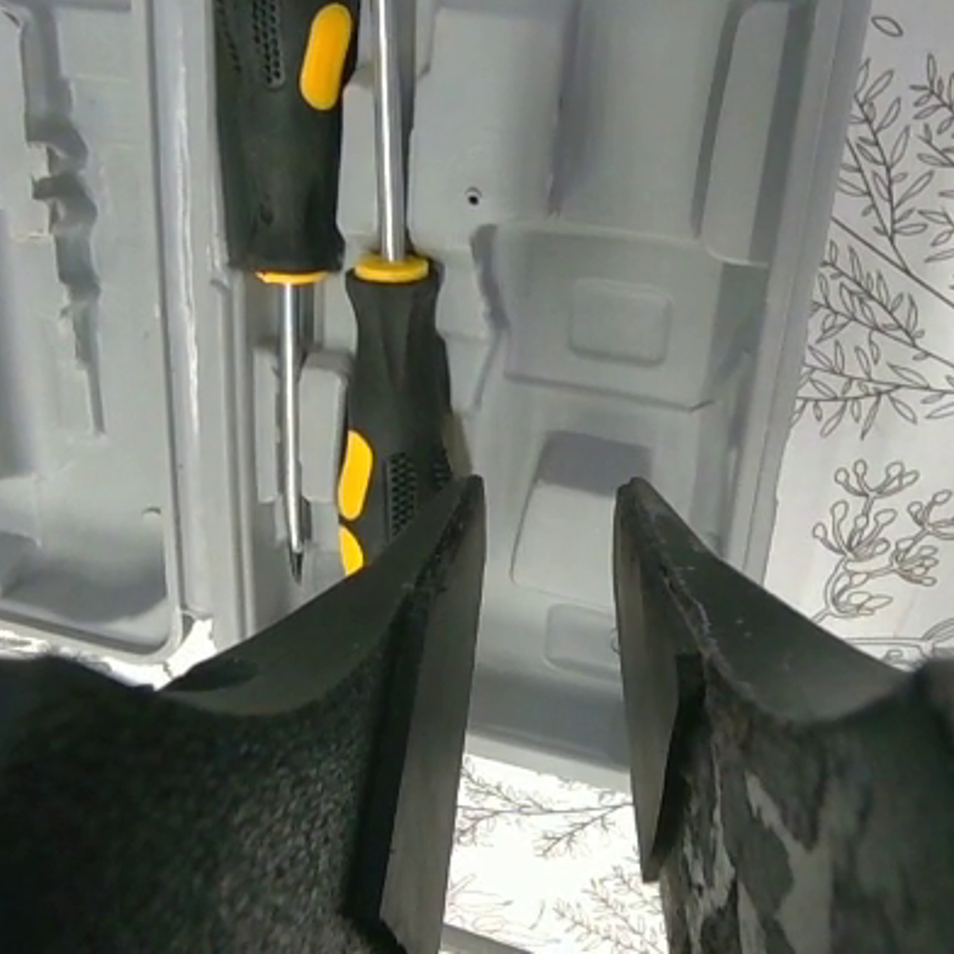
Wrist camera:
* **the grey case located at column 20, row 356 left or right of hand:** Left.
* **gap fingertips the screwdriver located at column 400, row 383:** 5.2 centimetres.
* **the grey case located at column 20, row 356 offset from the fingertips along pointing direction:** 7.0 centimetres.
